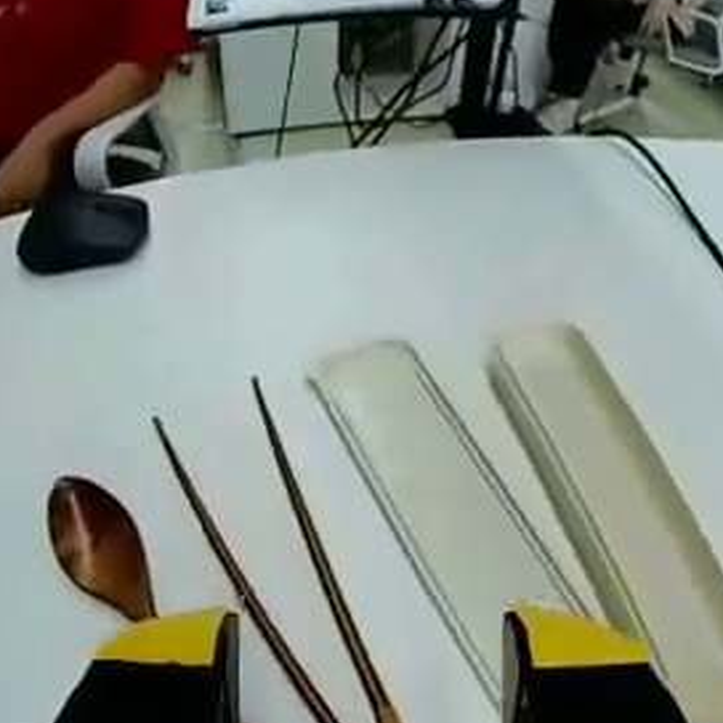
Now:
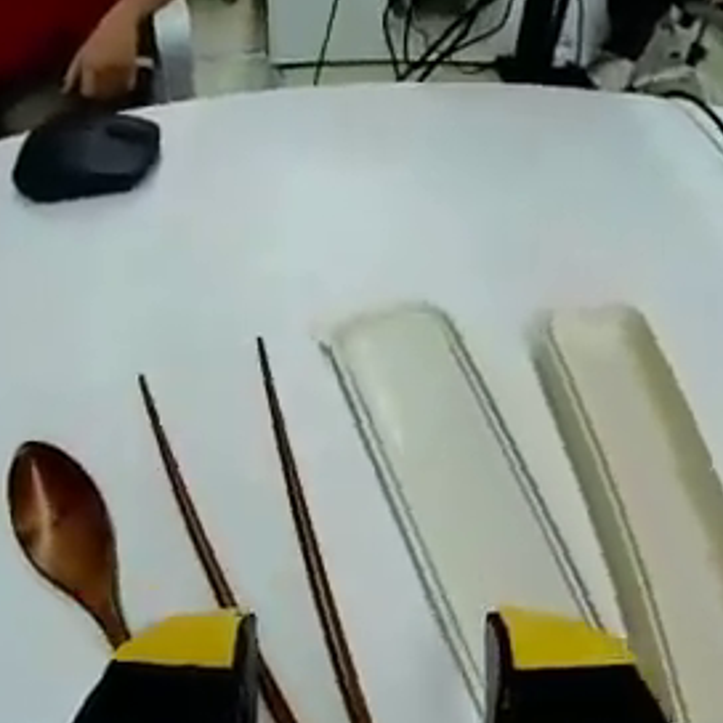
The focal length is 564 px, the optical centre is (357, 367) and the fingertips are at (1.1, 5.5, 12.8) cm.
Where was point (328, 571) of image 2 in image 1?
[333, 567]
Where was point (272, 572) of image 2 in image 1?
[284, 574]
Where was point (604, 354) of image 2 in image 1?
[550, 368]
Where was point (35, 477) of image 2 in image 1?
[74, 506]
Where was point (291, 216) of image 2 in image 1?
[269, 275]
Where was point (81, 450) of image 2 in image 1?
[111, 482]
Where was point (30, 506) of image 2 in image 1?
[70, 532]
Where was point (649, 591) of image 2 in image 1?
[617, 571]
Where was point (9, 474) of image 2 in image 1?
[48, 505]
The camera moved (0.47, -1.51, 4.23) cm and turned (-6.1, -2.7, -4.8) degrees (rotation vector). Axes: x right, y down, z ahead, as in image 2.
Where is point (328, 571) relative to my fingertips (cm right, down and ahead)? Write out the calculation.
Same point in image 1: (333, 567)
Lens distortion: small
Without the rotation = (333, 567) rotated by (6.1, 2.7, 4.8) degrees = (346, 500)
Shift in y = 500 − 571 = -71 px
Pixels from centre = 500 − 367 = 133 px
Depth = (focal length × move down − pixels from centre × move ahead) / shift = (564 × (-1.51) − 133 × 4.23) / (-71) = (-851.64 − 562.59) / (-71) = -1414.23 / (-71) = 19.9 cm
Right of the camera ≈ -1.1 cm
Down from the camera ≈ 7.6 cm
From the fingertips = (right, down, depth) − fingertips = (-1.1, 7.6, 19.9) − (1.1, 5.5, 12.8) = (-2.2, 2.1, 7.1) cm
Between the fingers? no
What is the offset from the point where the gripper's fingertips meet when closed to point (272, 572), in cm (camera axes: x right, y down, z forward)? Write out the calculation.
Same point in image 1: (284, 574)
Lens distortion: small
Without the rotation = (284, 574) rotated by (6.1, 2.7, 4.8) degrees = (299, 502)
Shift in y = 502 − 572 = -70 px
Pixels from centre = 502 − 367 = 135 px
Depth = (focal length × move down − pixels from centre × move ahead) / shift = (564 × (-1.51) − 135 × 4.23) / (-70) = (-851.64 − 571.05) / (-70) = -1422.69 / (-70) = 20.3 cm
Right of the camera ≈ -3.3 cm
Down from the camera ≈ 7.8 cm
From the fingertips = (right, down, depth) − fingertips = (-3.3, 7.8, 20.3) − (1.1, 5.5, 12.8) = (-4.4, 2.3, 7.5) cm
Between the fingers? no
